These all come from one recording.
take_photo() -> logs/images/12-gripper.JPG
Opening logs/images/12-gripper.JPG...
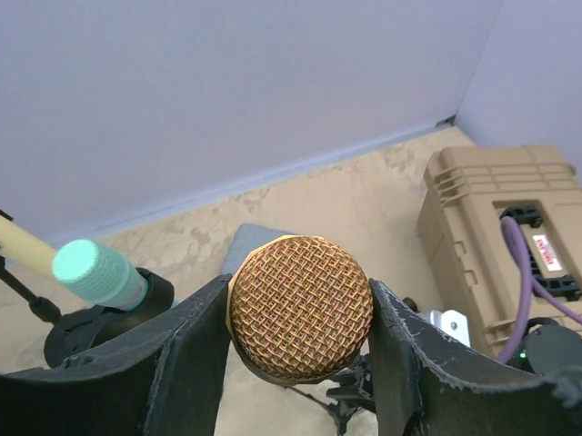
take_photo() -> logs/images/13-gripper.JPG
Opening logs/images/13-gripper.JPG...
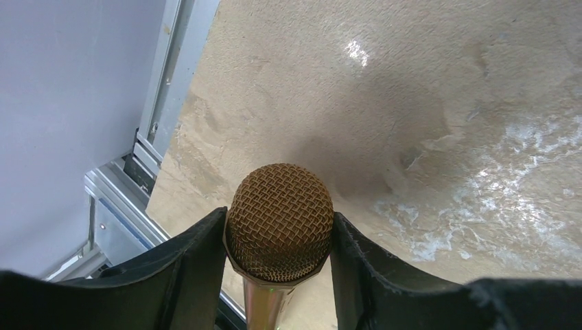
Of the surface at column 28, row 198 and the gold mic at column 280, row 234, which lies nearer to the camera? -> the gold mic at column 280, row 234
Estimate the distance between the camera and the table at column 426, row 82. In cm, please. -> ~10.6cm
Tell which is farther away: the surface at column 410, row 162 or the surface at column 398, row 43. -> the surface at column 410, row 162
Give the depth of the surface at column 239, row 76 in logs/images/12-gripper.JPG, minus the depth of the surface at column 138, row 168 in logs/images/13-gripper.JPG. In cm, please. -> 36.3cm
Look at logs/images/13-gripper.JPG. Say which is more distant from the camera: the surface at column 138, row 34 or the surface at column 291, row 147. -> the surface at column 138, row 34
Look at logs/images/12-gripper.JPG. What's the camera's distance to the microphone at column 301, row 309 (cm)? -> ~12.0cm
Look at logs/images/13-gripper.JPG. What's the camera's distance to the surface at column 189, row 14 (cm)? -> ~16.9cm
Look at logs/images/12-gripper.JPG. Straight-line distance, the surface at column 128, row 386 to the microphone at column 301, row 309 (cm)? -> ~6.1cm
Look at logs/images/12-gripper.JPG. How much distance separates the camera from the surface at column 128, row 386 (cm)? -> ~6.7cm
